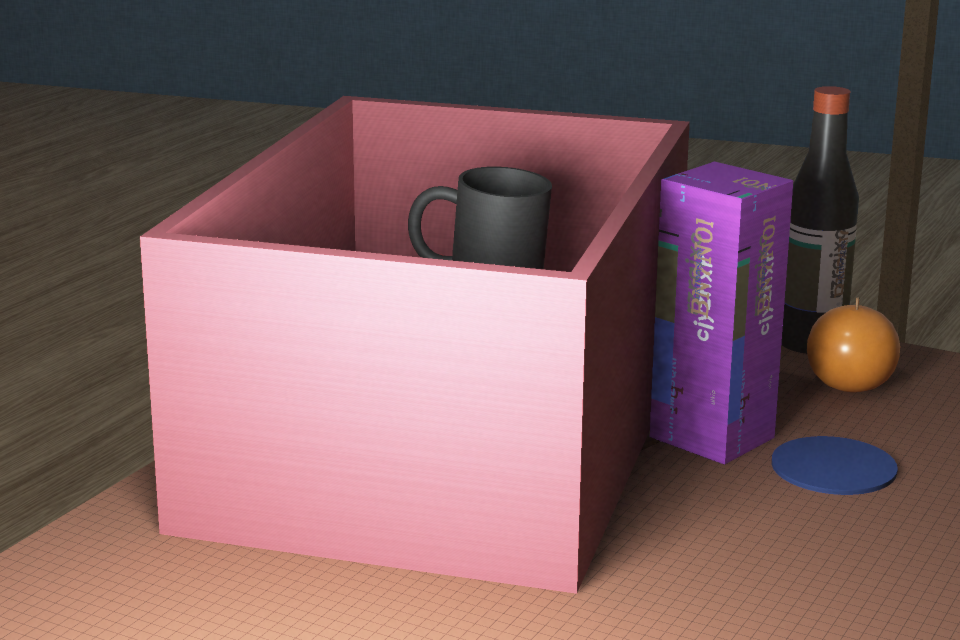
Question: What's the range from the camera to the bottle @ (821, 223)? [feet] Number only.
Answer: 5.0

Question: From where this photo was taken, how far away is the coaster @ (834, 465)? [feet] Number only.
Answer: 4.4

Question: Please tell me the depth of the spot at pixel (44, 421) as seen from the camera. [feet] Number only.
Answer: 10.5

